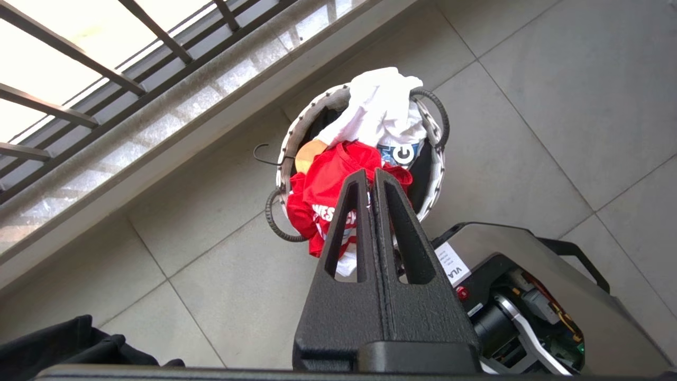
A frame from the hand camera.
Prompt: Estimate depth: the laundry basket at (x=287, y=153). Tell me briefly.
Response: 77.8cm, roughly.

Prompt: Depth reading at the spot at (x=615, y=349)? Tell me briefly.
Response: Approximately 81.7cm.

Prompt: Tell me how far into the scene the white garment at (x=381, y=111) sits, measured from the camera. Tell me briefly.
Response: Looks like 74.8cm.

